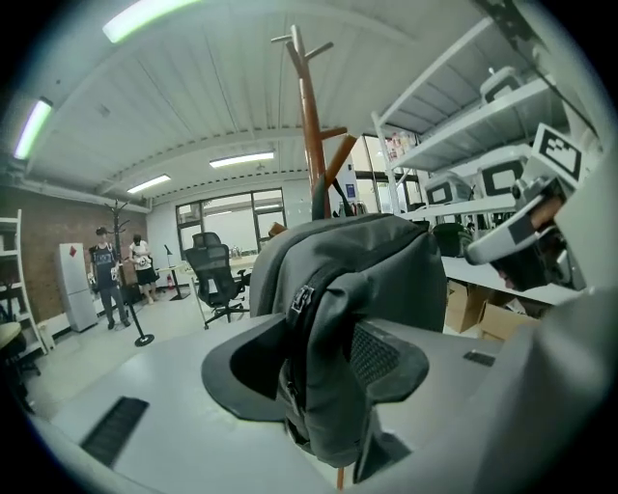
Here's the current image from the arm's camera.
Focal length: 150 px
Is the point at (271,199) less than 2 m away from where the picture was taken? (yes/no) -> no
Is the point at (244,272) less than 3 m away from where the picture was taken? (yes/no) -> yes
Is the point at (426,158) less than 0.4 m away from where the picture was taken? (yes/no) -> no
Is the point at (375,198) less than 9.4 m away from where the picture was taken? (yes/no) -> yes
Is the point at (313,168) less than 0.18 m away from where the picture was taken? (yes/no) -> no
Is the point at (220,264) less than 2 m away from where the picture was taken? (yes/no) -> yes
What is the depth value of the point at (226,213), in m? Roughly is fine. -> 3.7 m
